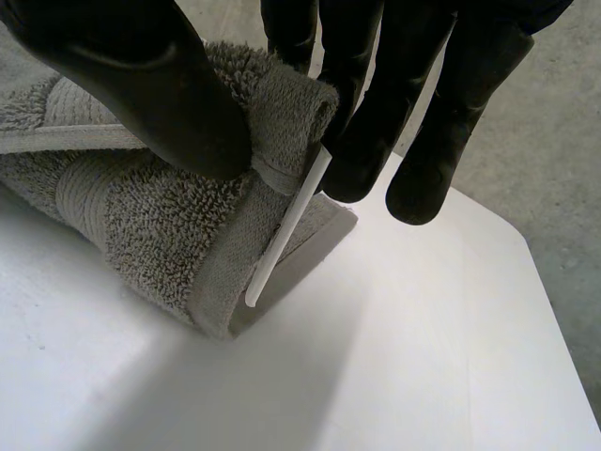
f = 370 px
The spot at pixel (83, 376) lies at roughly 0.163 m from the camera.
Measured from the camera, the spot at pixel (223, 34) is 0.688 m away.
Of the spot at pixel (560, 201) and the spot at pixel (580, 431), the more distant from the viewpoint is the spot at pixel (560, 201).
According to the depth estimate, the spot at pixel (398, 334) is 0.274 m from the camera.
